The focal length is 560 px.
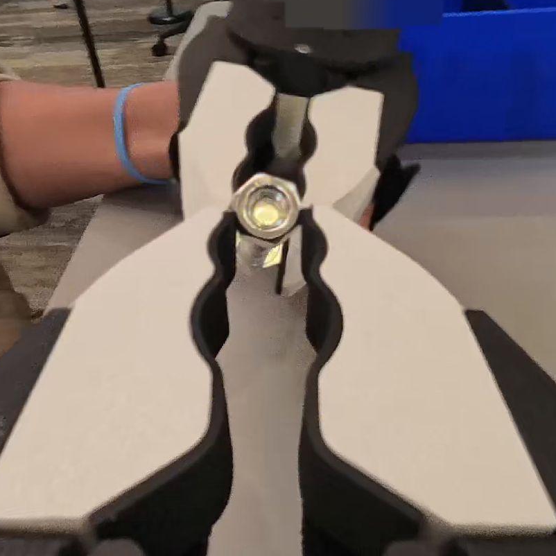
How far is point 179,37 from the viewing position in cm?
271.9

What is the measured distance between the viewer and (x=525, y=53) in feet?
1.209

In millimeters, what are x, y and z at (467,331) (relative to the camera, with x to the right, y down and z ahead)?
(30, 8, 90)

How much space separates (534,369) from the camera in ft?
0.276

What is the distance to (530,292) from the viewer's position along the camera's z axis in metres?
0.311

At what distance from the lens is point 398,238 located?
35.3 cm

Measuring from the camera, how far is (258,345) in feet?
0.974

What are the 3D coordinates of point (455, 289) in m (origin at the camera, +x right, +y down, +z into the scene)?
(0.101, 0.006, 0.318)

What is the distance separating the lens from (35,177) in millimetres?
395

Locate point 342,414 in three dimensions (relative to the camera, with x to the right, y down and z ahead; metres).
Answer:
(0.009, 0.018, 0.077)

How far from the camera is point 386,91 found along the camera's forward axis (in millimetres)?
217

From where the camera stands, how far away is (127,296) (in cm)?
9.6
